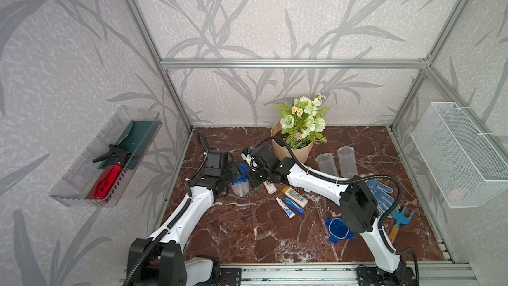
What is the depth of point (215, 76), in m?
1.031
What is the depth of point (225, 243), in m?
0.832
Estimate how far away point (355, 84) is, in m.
1.063
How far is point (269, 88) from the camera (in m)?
1.091
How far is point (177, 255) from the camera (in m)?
0.415
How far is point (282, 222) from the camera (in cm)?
88.7
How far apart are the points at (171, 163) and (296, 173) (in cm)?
76.4
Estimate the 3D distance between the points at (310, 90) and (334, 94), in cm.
12.4
